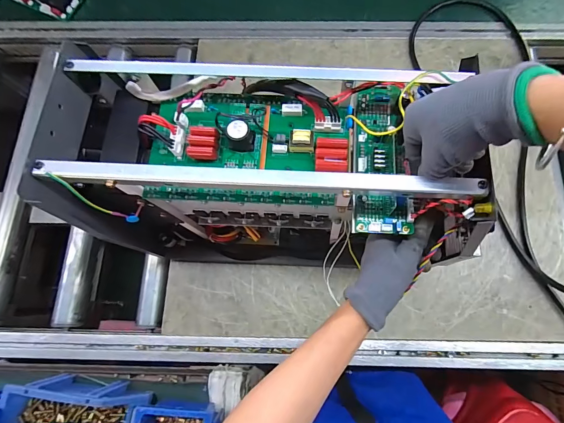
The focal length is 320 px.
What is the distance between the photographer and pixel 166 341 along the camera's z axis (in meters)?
0.57

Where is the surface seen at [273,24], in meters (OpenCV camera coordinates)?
(-0.014, -0.406, 0.707)

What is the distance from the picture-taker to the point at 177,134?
35.6 centimetres

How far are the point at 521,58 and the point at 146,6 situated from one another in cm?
83.1

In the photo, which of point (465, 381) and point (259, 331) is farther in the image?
point (465, 381)

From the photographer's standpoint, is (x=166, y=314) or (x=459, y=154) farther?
(x=166, y=314)

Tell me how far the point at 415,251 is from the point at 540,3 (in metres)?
0.74

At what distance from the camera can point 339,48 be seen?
2.230 ft

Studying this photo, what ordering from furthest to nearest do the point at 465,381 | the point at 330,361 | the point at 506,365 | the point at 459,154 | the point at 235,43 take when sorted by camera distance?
the point at 465,381
the point at 235,43
the point at 506,365
the point at 330,361
the point at 459,154

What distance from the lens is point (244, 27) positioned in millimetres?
708

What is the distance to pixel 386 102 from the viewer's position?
0.37 meters

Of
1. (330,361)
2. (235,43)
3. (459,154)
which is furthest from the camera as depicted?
(235,43)

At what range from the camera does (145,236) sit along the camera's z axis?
545mm

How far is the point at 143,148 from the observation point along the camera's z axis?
0.37 m

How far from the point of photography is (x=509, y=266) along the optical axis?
519 mm

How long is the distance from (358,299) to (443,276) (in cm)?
28.7

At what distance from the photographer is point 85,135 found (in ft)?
1.27

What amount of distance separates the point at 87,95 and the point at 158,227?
0.775ft

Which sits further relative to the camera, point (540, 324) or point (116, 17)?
point (116, 17)

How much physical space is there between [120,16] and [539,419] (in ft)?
4.11

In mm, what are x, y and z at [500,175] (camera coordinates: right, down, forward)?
(409, -68, 566)

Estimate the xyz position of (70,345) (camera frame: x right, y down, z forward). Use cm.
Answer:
(-35.3, 22.6, 58.4)

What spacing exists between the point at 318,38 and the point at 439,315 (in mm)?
599
